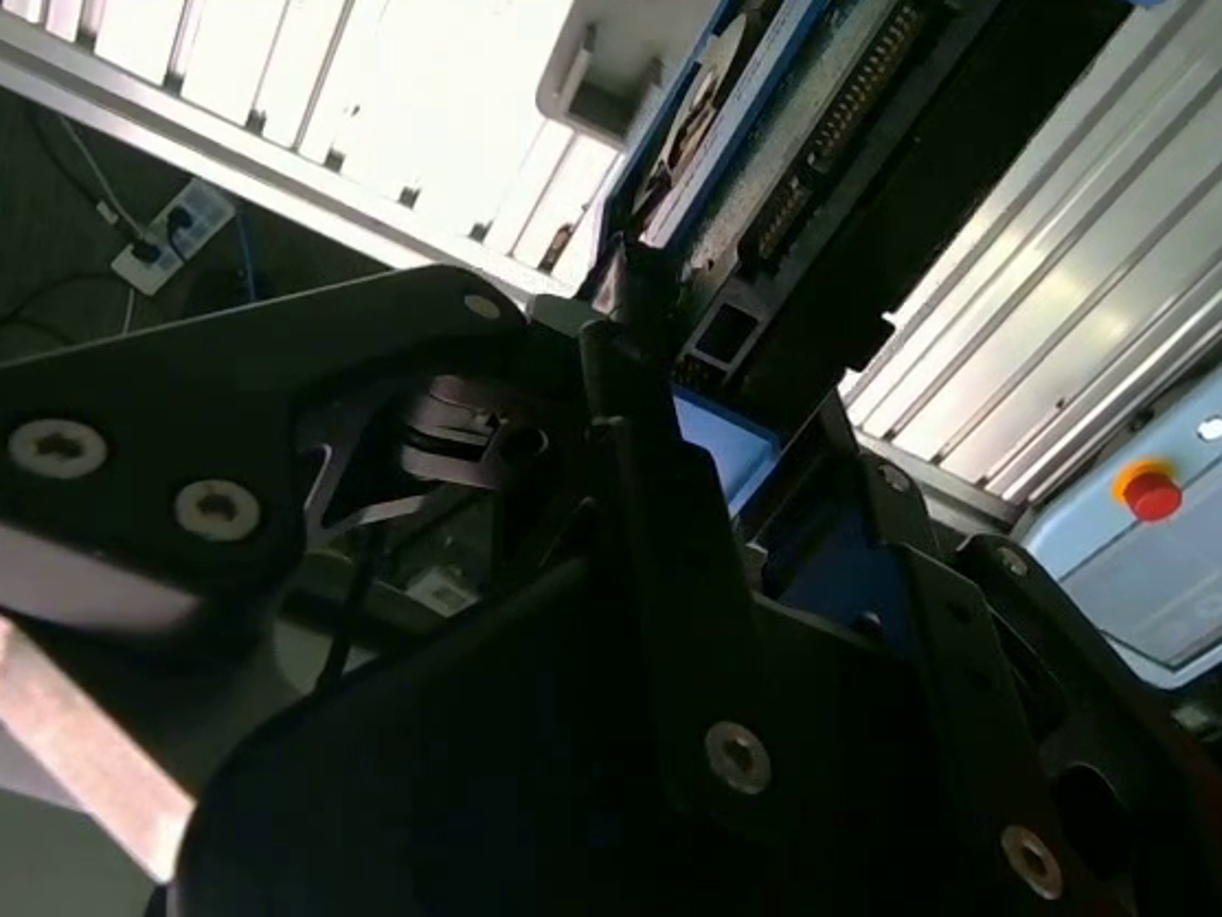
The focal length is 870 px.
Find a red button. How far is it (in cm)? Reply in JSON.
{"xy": [1152, 499], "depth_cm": 50.0}
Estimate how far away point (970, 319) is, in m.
0.50
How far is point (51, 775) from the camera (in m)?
0.07
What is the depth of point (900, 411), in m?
0.54
